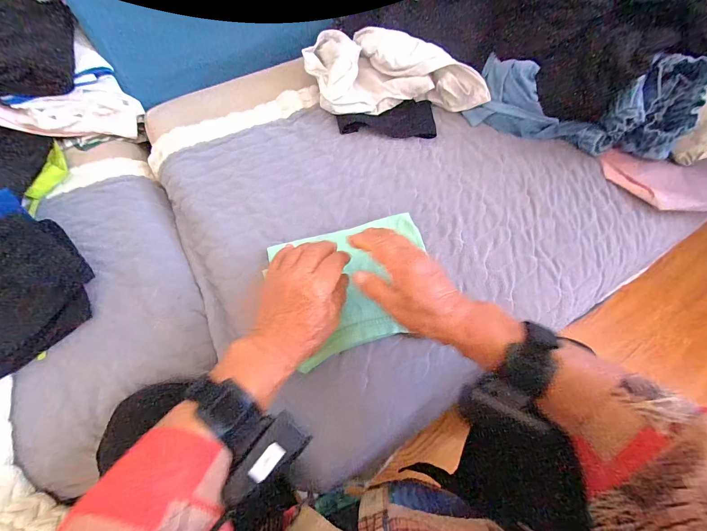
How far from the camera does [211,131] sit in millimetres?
513

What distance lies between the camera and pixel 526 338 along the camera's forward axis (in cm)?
25.9

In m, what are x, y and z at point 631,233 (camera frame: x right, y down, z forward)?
(0.407, -0.046, 0.474)

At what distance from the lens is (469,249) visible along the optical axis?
1.447 feet

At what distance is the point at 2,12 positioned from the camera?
1.531 ft

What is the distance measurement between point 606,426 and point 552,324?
0.717 ft

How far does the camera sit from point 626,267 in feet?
1.52

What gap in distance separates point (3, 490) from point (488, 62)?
2.820ft

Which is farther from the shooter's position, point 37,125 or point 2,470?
point 37,125

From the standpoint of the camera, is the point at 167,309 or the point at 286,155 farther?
the point at 286,155

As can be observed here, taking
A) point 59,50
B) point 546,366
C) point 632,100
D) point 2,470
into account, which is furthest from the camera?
point 59,50

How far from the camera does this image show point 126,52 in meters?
0.51

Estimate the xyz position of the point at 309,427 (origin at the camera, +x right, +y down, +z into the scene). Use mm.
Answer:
(-46, 168, 336)

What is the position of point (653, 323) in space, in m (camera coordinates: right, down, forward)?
(0.791, 0.152, 0.853)

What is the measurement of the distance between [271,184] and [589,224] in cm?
46.6

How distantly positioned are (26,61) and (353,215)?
1.798 ft

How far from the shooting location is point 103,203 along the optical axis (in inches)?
18.58

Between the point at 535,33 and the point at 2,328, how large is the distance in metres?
0.83

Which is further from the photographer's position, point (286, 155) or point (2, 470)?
point (286, 155)

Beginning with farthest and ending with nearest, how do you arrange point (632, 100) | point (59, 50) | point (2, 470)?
point (59, 50) → point (632, 100) → point (2, 470)

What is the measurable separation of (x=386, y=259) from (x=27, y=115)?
57.2 cm

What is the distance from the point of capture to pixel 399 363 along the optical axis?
370mm

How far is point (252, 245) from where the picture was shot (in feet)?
1.40
